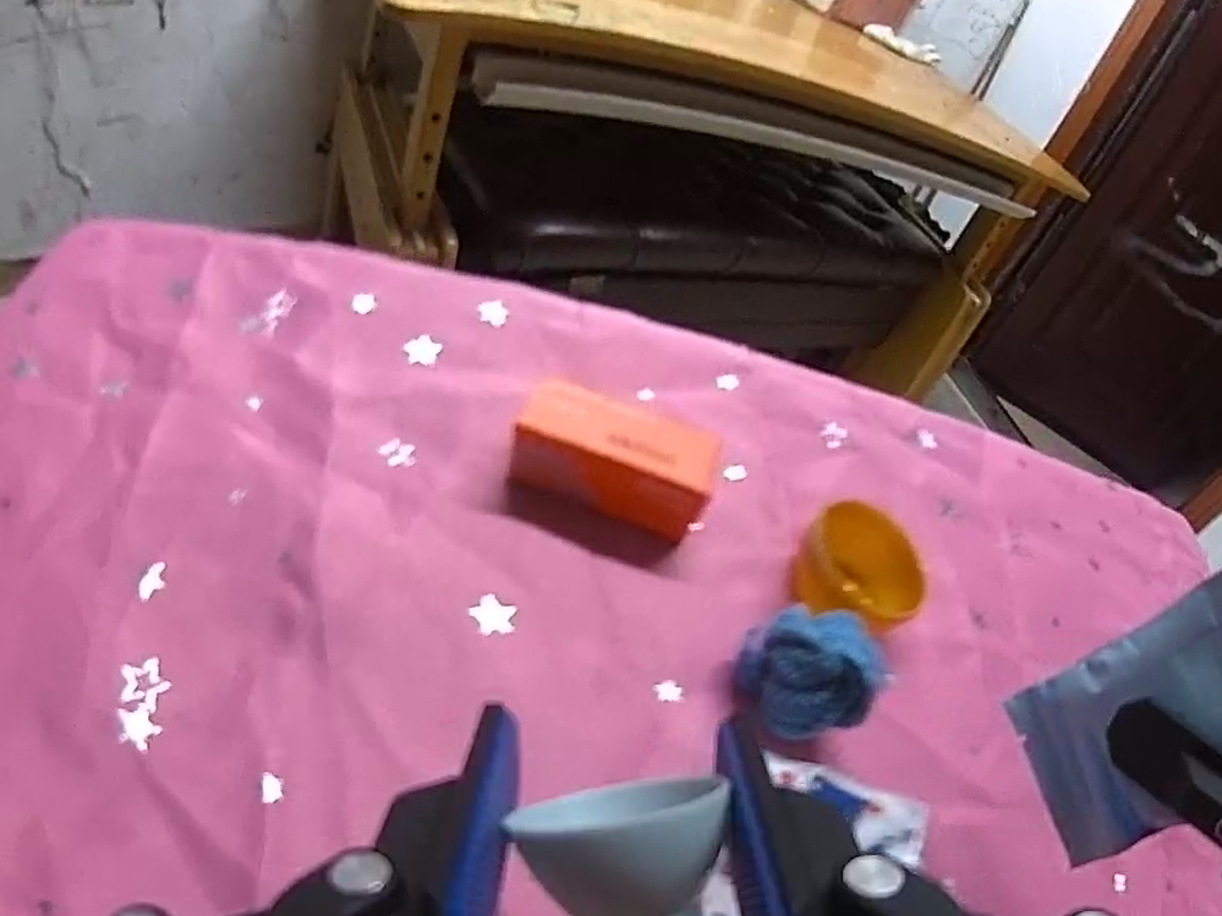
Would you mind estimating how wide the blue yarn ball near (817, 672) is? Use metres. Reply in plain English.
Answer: The real-world width of the blue yarn ball near (817, 672) is close to 0.033 meters.
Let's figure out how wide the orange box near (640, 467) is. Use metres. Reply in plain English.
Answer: The width of the orange box near (640, 467) is 0.031 meters.
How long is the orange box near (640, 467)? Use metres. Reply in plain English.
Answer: Taking its longest dimension, the orange box near (640, 467) measures about 0.056 meters.
